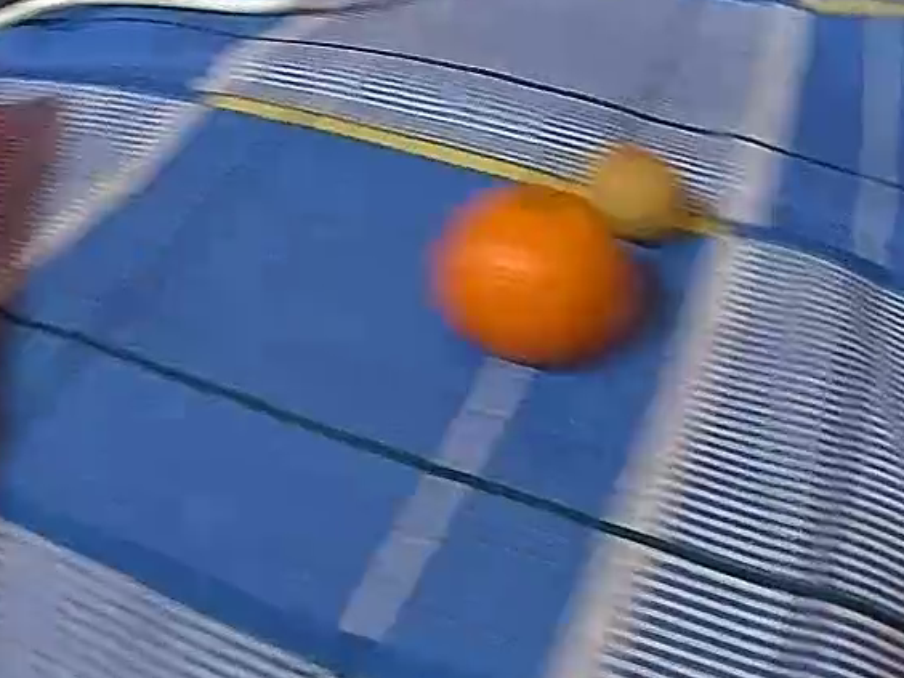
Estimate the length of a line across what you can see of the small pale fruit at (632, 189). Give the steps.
True size ≈ 2.7 cm
Endpoints: (602, 156), (674, 234)
Size in pixels = √((674 - 602)² + (234 - 156)²) = 106 px
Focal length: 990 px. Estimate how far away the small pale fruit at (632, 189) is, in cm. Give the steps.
Distance from the camera = focal length · true size / size in pixels = 990 · 2.7 / 106 = 25.2 cm
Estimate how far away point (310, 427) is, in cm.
21.3
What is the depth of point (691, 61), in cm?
30.9
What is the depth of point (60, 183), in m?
0.284
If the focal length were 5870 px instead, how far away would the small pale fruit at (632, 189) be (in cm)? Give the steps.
Distance from the camera = focal length · true size / size in pixels = 5870 · 2.7 / 106 = 149.5 cm
